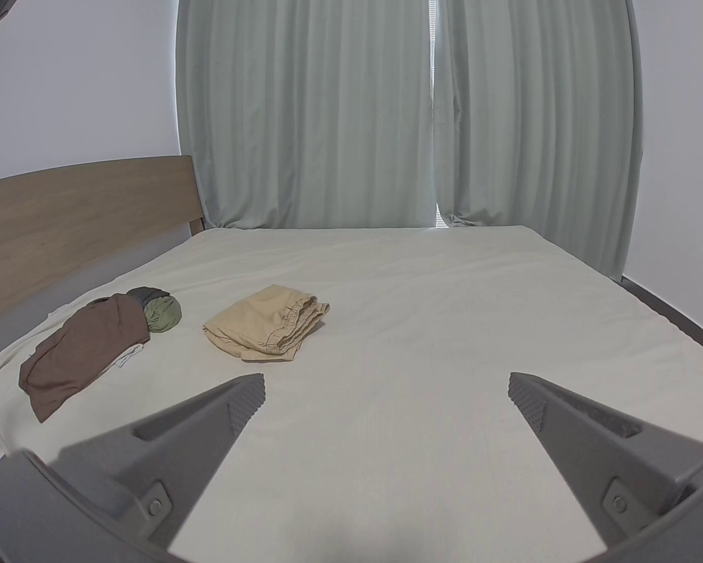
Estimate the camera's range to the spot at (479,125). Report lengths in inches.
around 42.9 in
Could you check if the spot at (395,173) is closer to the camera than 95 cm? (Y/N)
N
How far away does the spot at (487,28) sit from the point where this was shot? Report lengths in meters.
around 0.836 m
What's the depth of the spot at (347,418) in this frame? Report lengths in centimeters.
around 39.8 cm
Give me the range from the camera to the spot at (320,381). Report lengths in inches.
around 18.7 in
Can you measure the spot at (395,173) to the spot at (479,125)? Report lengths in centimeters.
around 51.2 cm
